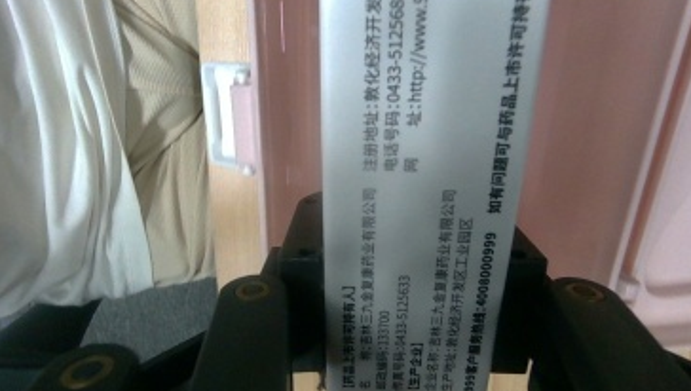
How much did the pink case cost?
The photo can't show what the pink case cost.
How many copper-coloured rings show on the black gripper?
Three
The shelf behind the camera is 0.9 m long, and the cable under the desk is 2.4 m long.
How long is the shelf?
0.9 m
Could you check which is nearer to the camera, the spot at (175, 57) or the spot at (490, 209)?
the spot at (490, 209)
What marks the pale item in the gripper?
Printed Chinese text and numbers
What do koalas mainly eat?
Eucalyptus leaves
